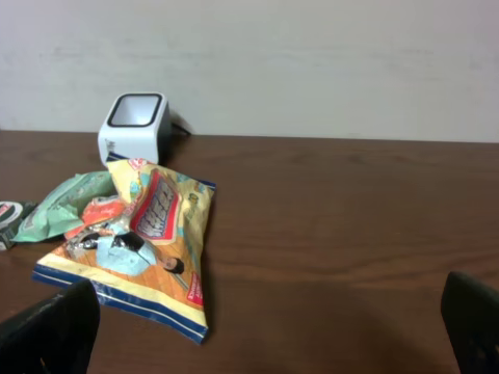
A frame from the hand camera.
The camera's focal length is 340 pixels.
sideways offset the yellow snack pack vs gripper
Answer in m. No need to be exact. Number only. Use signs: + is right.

-0.10

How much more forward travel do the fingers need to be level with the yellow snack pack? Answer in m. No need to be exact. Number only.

0.14

